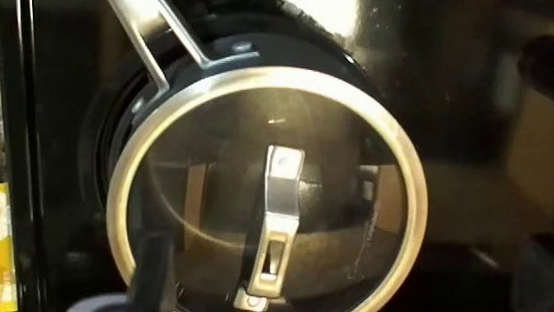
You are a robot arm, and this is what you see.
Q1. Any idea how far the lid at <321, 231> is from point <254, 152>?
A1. Measured point to point, the lid at <321, 231> and point <254, 152> are 7.2cm apart.

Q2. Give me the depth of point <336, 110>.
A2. The camera is separated from point <336, 110> by 39.3cm.

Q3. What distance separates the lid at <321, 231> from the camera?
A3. Relative to the camera, the lid at <321, 231> sits at a depth of 43.7cm.

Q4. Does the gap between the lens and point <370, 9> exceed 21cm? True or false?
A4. true

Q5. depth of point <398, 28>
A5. From the viewpoint of this photo, point <398, 28> is 45.5cm away.

